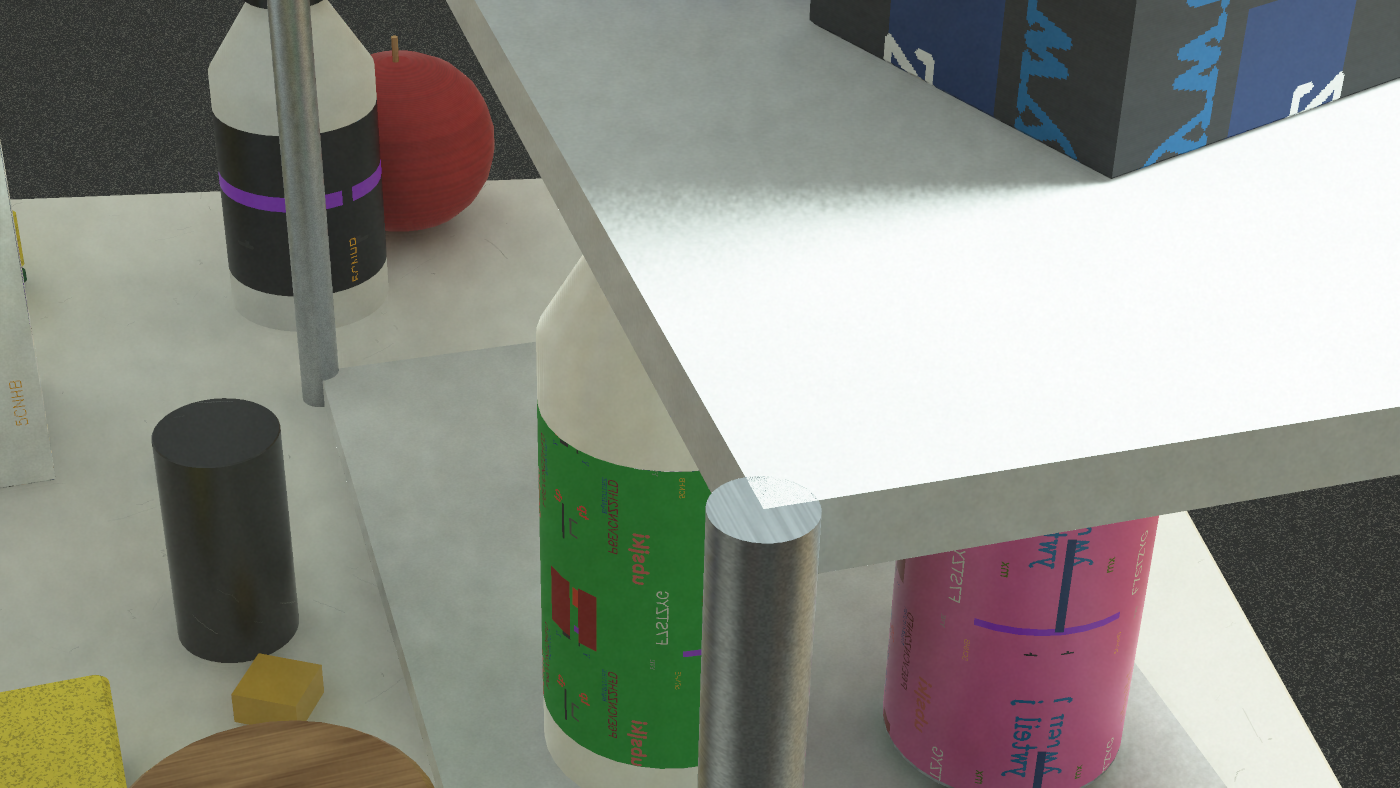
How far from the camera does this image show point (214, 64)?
0.76 m

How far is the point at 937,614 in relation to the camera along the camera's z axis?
54.8cm

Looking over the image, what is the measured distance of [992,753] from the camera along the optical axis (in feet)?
1.84

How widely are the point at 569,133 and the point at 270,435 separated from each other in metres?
0.30

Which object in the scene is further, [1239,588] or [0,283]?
[1239,588]

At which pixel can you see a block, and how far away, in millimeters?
(277, 690), 606 millimeters

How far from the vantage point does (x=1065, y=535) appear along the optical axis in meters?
0.52

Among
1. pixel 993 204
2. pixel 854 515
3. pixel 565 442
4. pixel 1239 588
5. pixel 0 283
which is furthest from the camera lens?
pixel 1239 588

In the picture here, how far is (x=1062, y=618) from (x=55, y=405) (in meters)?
0.38

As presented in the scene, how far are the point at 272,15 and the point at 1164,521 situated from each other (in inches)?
13.02

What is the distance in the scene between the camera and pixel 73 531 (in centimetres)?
68.5

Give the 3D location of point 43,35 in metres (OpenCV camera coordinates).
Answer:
(-0.821, -0.448, 2.677)

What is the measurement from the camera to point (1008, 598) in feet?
1.75

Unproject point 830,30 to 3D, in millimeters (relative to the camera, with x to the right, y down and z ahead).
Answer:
(22, -62, 362)

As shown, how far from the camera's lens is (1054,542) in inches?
20.56

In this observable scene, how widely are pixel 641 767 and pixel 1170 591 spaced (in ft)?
0.66

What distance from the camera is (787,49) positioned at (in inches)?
14.07

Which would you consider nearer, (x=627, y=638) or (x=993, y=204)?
(x=993, y=204)
